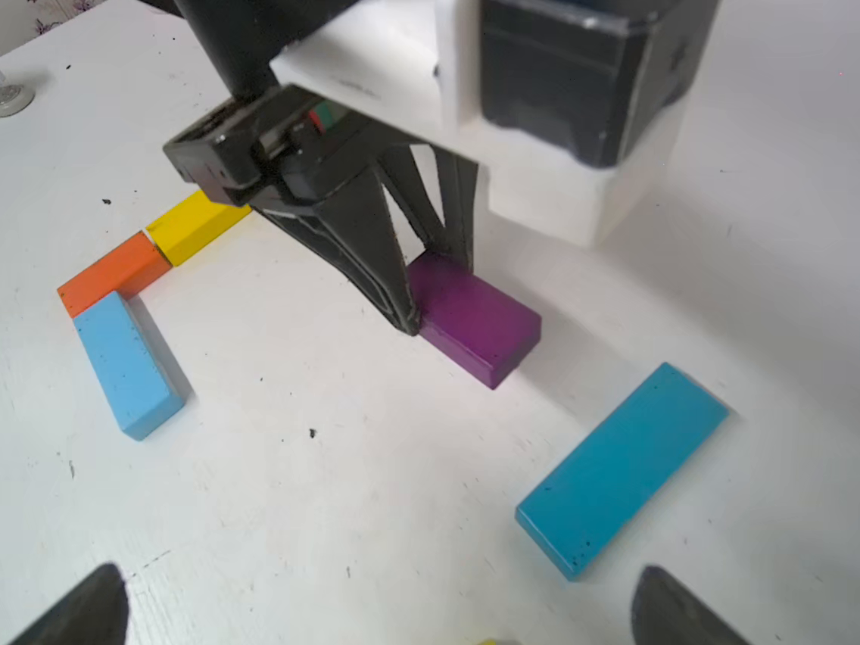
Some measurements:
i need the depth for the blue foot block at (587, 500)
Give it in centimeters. Around 19.6 cm.
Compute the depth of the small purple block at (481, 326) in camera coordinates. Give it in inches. Around 7.9 in.
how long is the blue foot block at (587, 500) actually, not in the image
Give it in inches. Roughly 3.6 in at its longest.
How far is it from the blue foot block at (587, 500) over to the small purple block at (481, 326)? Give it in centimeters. I get 7.4 cm.
